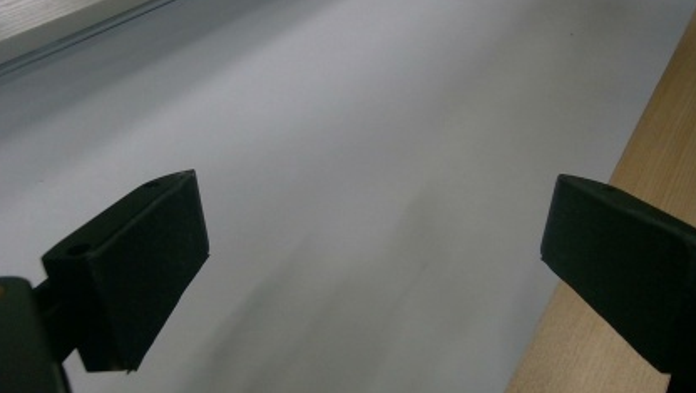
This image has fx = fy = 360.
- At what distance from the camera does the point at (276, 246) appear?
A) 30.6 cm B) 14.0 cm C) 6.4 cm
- B)
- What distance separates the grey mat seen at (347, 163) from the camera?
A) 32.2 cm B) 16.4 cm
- B)
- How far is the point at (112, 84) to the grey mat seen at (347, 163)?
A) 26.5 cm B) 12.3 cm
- B)
